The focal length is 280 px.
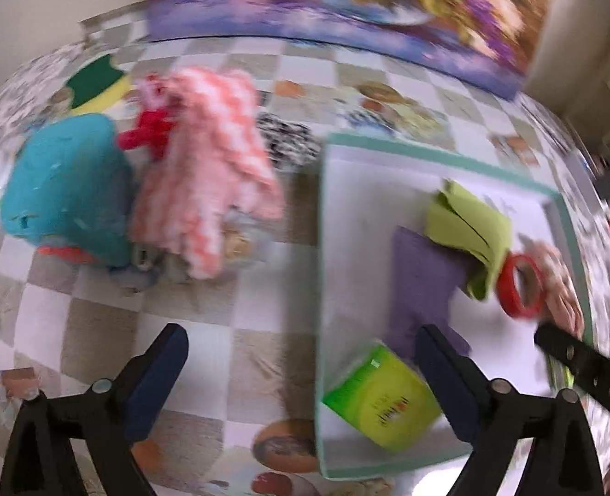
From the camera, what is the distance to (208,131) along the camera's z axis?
13.7 centimetres

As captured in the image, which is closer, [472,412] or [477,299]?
[472,412]

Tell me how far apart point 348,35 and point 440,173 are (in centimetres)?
23.7

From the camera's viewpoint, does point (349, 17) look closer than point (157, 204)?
No

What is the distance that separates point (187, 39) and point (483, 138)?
1.364 ft

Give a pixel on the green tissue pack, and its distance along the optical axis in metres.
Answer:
[380, 396], 0.134 metres

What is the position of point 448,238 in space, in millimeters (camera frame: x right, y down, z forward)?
(100, -7, 178)

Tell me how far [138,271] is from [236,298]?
75mm

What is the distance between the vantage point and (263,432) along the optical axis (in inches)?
5.80

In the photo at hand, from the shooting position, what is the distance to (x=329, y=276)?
18.8cm

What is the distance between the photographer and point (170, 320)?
0.167m

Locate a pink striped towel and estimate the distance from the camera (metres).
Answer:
(207, 174), 0.151 metres

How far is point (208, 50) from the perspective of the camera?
0.284 metres

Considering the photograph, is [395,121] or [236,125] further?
[395,121]

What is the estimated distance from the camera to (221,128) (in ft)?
0.451

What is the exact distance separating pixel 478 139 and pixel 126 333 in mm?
395

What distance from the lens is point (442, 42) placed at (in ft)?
0.945

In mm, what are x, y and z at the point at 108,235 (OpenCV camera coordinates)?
(-119, -7, 141)

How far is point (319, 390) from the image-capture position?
0.137 metres

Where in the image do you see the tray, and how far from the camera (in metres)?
[393,146], 0.211 metres

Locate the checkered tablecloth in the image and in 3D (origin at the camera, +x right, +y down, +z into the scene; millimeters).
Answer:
(218, 345), at (-55, 62, 165)
